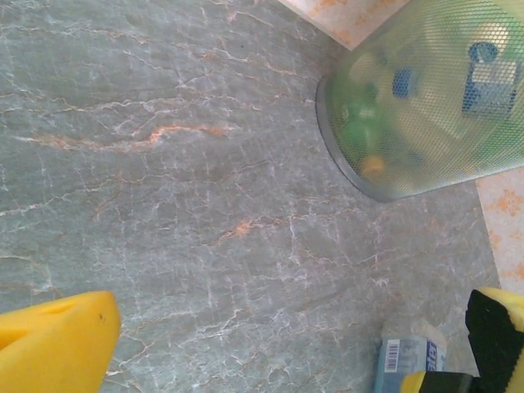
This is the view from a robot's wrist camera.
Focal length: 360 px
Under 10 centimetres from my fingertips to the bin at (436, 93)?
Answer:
nope
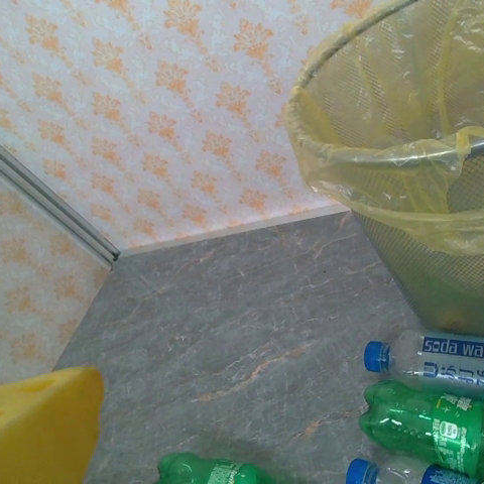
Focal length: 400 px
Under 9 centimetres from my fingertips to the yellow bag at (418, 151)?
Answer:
nope
